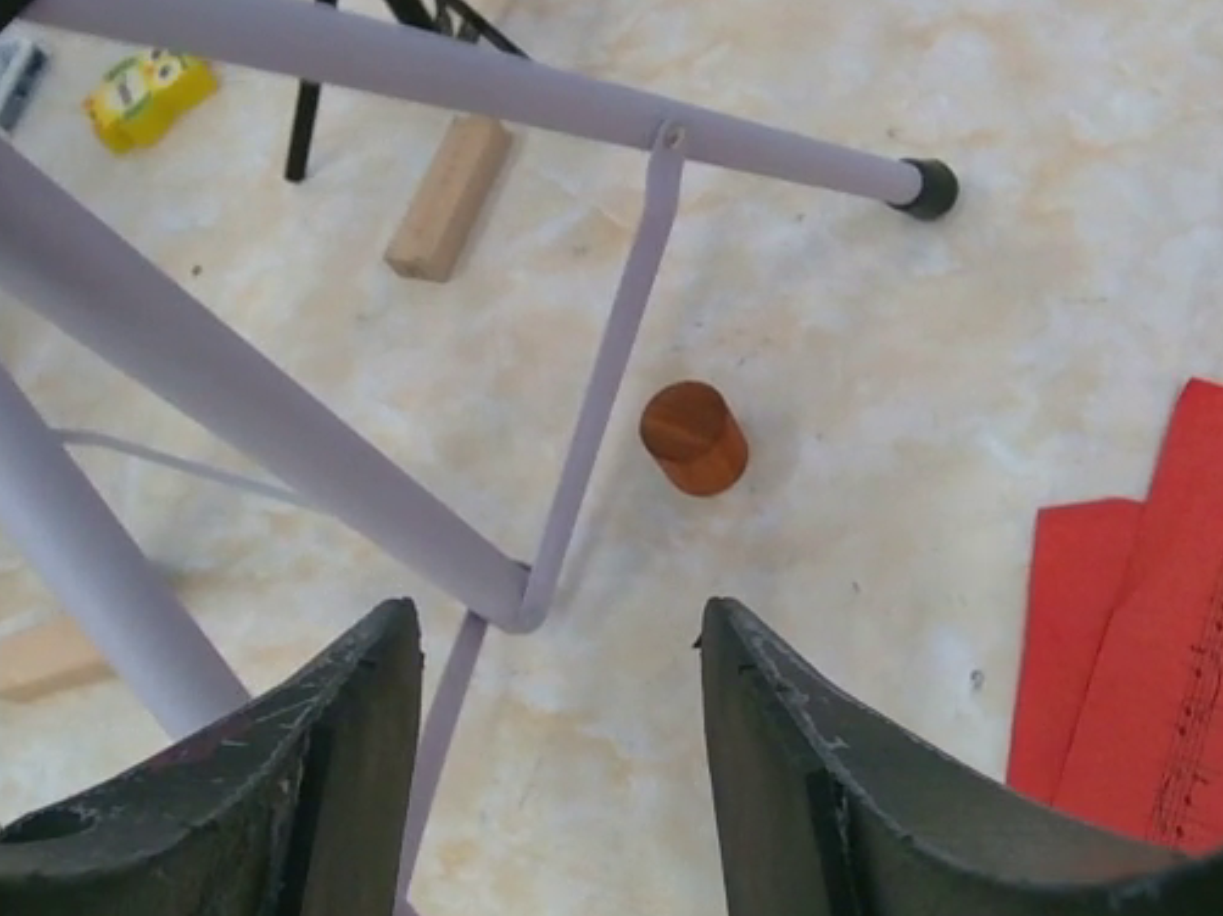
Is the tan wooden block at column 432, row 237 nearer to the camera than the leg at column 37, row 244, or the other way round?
The leg.

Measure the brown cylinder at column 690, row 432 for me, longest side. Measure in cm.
About 3.9 cm.

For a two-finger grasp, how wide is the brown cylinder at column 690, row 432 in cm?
About 2.7 cm.

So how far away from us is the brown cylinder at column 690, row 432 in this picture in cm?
About 33.2 cm.

